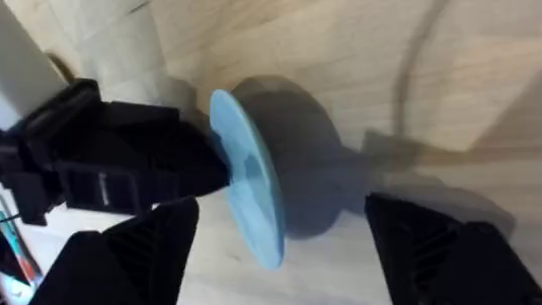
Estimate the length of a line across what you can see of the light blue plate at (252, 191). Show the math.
Actual span: about 10.4 cm
Edge pixels: (230, 93), (271, 269)
Span in the image = sqrt((271 - 230)^2 + (269 - 93)^2) = 181 px
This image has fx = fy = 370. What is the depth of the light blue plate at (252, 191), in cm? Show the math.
Distance = focal length * actual span / span in the image = 370 * 10.4 / 181 = 21.3 cm
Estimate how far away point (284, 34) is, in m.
0.211
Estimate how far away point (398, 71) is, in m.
0.179
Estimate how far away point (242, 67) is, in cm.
23.8
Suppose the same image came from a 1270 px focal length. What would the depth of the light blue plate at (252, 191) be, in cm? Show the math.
Distance = focal length * actual span / span in the image = 1270 * 10.4 / 181 = 73.0 cm
